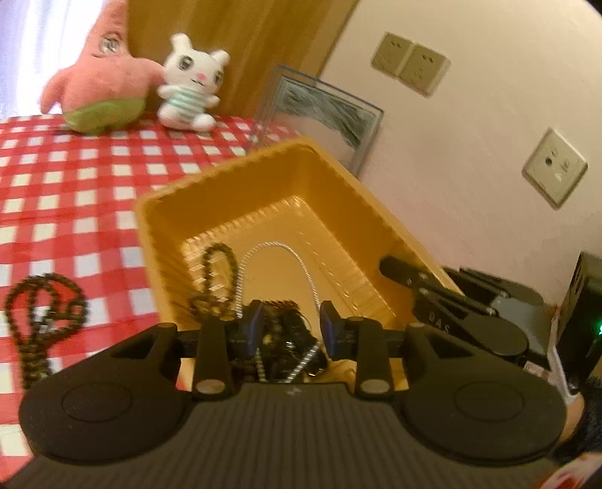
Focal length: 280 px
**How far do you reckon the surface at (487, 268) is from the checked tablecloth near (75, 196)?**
582 mm

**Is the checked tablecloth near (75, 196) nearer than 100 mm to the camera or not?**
no

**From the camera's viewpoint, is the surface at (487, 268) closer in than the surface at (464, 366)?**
no

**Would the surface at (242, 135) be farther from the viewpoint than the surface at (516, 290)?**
yes

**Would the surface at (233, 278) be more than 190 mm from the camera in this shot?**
yes

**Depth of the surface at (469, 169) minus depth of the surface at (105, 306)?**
168 mm

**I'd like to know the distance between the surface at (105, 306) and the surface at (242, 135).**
430 mm

